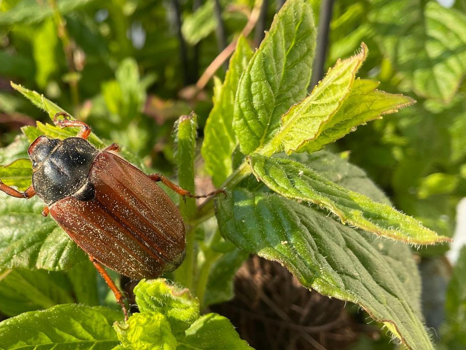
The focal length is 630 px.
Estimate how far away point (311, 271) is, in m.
0.086
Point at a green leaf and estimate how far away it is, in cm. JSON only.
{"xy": [338, 199], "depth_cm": 8.5}
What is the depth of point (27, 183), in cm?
10.6
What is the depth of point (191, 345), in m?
0.101
